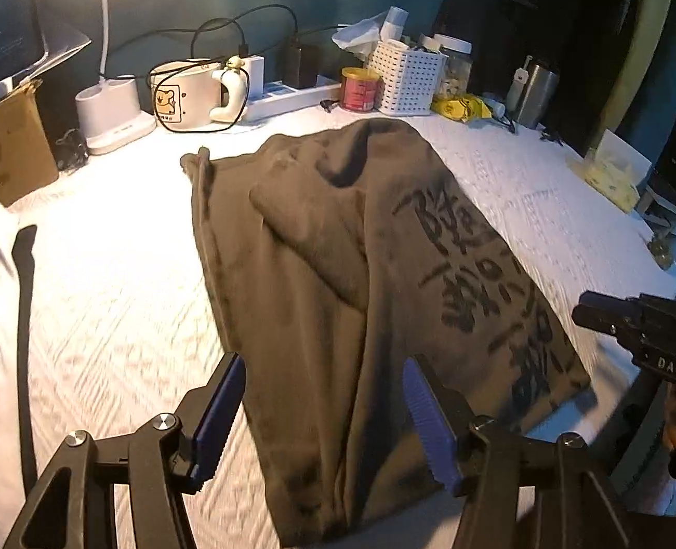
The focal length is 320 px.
Determine the additional camera distance of the white basket located at (406, 76) over the dark olive T-shirt located at (354, 299). Answer: 203 mm
distance from camera to the red can located at (361, 89)? Answer: 413 mm
Guess how far the mug located at (187, 102) is from the lens. Answer: 326 mm
Between the white textured bedspread located at (120, 289) and point (201, 425), which is nearer the lens? Answer: point (201, 425)
In this picture, how far from the camera is point (317, 302)? Answer: 198 mm
what's the real distance the dark olive T-shirt located at (354, 299) to point (222, 73) Answer: 324 mm
Which sits in front relative to the camera, point (173, 88) or point (578, 216)? Answer: point (173, 88)
How much distance separates the camera from point (222, 73)? Answer: 318 mm
